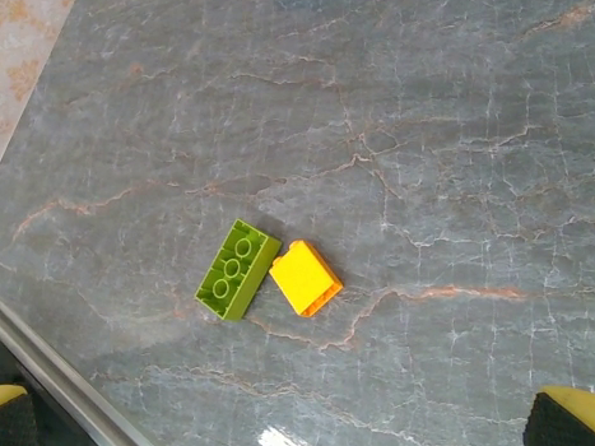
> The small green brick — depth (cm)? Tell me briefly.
Around 33.7 cm.
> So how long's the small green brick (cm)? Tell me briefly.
About 6.3 cm, I think.
